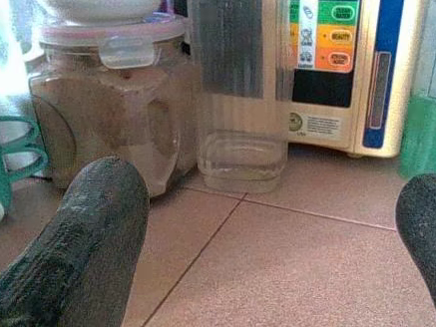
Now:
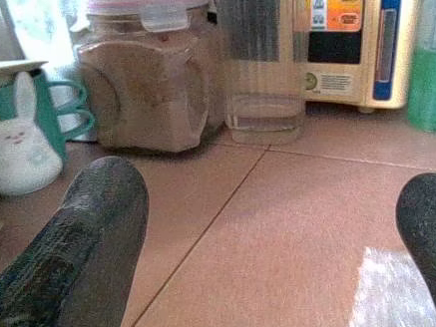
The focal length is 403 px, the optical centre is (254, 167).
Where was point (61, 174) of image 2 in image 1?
[3, 221]
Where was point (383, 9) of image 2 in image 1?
[377, 51]
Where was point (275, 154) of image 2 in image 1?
[251, 205]
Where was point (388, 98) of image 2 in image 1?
[380, 146]
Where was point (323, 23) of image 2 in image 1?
[311, 61]
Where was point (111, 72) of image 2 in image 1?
[66, 108]
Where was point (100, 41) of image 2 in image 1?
[54, 74]
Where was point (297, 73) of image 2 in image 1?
[280, 114]
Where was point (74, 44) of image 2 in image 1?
[29, 73]
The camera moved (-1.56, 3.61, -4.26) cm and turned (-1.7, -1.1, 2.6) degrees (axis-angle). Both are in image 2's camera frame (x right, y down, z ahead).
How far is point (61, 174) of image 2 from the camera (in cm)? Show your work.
Match in image 1: (3, 221)
Lens distortion: small
Without the rotation = (3, 221) rotated by (1.7, 1.1, -2.6) degrees = (17, 219)
Shift in y = 219 - 174 = 45 px
Pixels from centre = 219 - 167 = 52 px
Depth = (focal length × move down - pixels from centre × move ahead) / shift = (403 × 3.61 - 52 × (-4.26)) / 45 = (1454.83 - (-221.52)) / 45 = 1676.35 / 45 = 37.3 cm
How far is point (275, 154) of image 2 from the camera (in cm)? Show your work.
Match in image 1: (251, 205)
Lens distortion: small
Without the rotation = (251, 205) rotated by (1.7, 1.1, -2.6) degrees = (260, 193)
Shift in y = 193 - 154 = 39 px
Pixels from centre = 193 - 167 = 26 px
Depth = (focal length × move down - pixels from centre × move ahead) / shift = (403 × 3.61 - 26 × (-4.26)) / 39 = (1454.83 - (-110.76)) / 39 = 1565.59 / 39 = 40.1 cm
